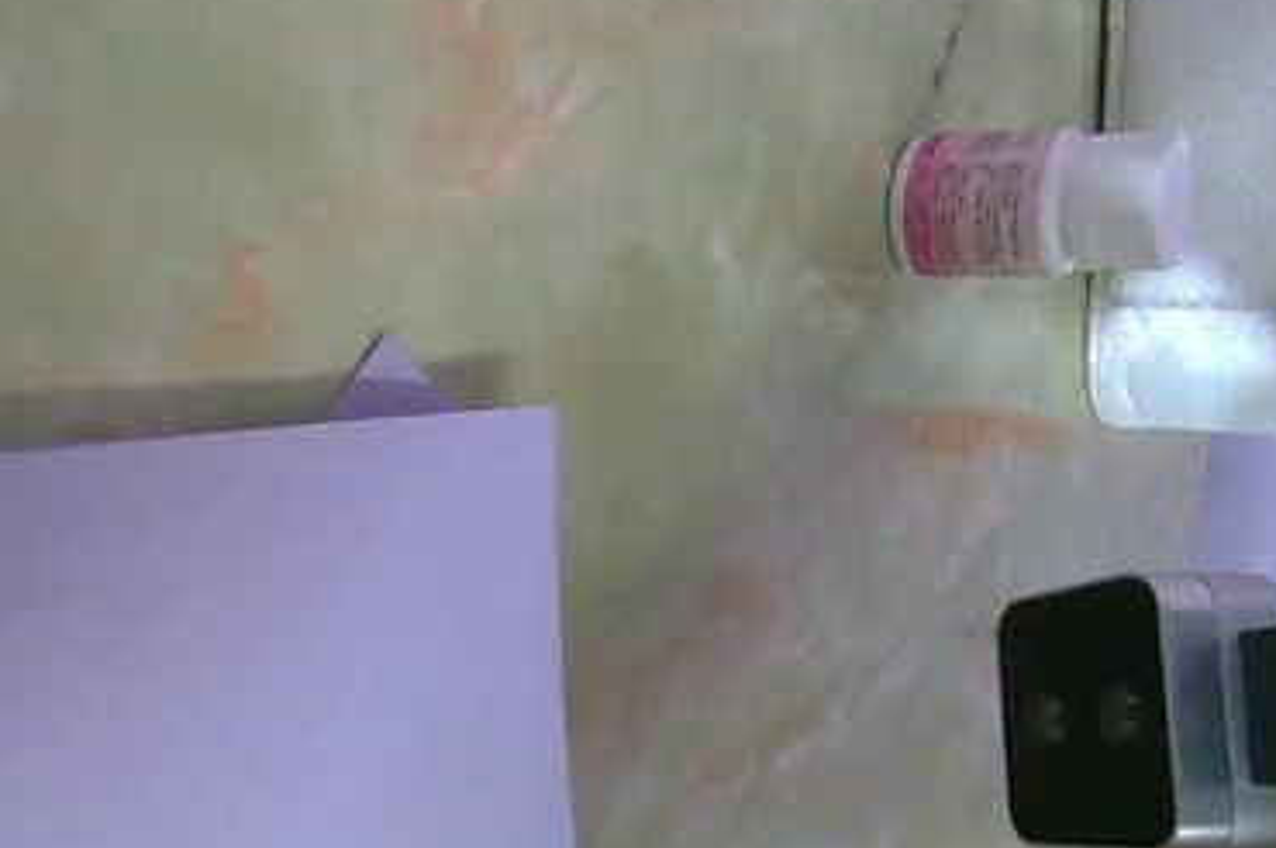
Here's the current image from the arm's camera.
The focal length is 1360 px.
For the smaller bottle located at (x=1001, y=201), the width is 2.8 cm.
